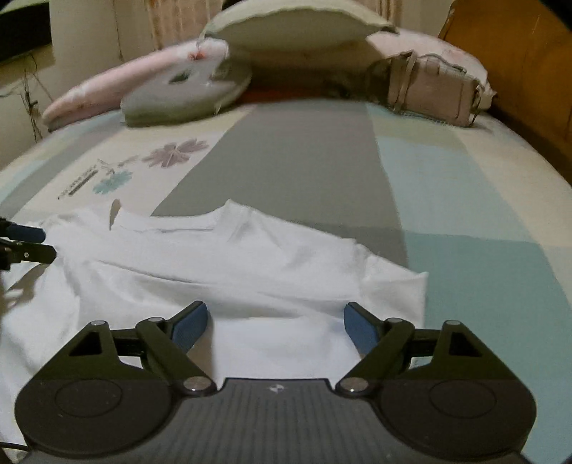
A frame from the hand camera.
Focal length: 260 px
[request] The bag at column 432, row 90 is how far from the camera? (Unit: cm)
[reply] Close to 44.8 centimetres.
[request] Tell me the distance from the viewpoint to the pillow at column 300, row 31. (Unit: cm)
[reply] Depth: 45.5 centimetres.
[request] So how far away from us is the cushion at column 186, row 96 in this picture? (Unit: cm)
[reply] The depth is 47.7 centimetres.
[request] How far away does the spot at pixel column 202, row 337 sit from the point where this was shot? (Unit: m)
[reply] The spot at pixel column 202, row 337 sits about 0.130 metres away.
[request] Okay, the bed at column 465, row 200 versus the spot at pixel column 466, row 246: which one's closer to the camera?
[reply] That's the spot at pixel column 466, row 246.
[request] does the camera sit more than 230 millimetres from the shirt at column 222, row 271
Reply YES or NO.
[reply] NO
